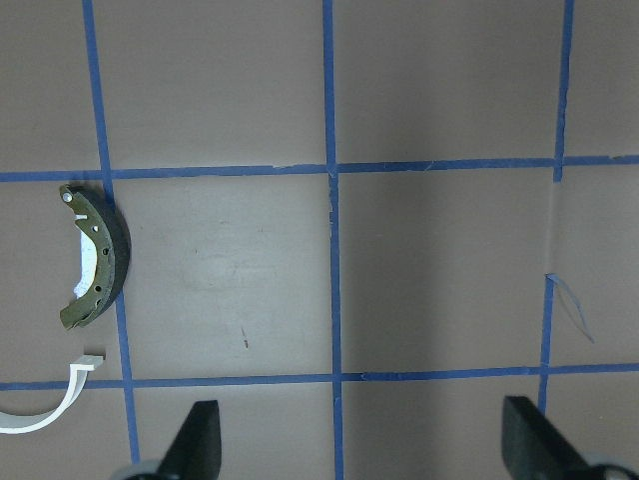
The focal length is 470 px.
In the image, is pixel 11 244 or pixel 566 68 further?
pixel 11 244

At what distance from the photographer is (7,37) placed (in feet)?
1.514

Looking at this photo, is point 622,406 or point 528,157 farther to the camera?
point 622,406

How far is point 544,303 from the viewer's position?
0.534 meters

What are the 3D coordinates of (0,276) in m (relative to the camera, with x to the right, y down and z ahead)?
(-0.363, 0.040, 0.517)

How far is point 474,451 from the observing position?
1.889 feet

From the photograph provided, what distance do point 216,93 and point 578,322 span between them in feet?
1.565

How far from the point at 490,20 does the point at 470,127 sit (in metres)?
0.104

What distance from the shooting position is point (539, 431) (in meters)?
0.121

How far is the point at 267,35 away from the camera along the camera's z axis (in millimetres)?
465

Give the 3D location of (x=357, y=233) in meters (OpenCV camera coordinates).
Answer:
(0.033, -0.007, 0.512)

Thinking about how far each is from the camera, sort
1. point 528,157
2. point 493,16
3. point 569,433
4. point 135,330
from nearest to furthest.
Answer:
point 493,16 → point 528,157 → point 135,330 → point 569,433

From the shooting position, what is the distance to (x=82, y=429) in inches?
22.08

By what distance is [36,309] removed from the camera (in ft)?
1.727

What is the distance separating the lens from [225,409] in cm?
55.6

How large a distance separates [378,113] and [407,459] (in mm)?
414

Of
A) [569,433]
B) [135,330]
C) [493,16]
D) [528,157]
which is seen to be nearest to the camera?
[493,16]

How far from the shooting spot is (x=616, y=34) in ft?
1.536

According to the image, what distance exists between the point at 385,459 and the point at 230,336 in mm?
246

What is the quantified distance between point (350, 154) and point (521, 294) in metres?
0.251

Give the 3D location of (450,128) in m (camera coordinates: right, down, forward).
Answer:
(0.129, -0.116, 0.488)

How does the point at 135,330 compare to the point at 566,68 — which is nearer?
the point at 566,68

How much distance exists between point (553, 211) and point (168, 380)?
1.566ft
